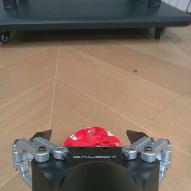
Is the distance from the camera to the floor @ [116, 91] greater than the distance to the red wrapper @ [91, 137]? Return JSON.
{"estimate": true}
Can you tell if pixel [134, 77] is more than 20 centimetres away from the camera? Return JSON.
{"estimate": true}
Quick one: depth of pixel [130, 72] (cm)? Return JSON.
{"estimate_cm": 44.3}
Length of the straight line joining pixel [130, 72] and the red wrapper @ [91, 137] (cm)? Return JSON.
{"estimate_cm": 26.1}
How far is pixel [68, 79] away from the floor @ [116, 91] (cm)? Return JSON.
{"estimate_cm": 12.3}
Pixel [0, 176] further away than pixel [68, 79]? Return JSON.
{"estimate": false}
Compute the depth of pixel [162, 87] in camera coordinates. In cm, please. Return JSON.
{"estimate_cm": 40.0}
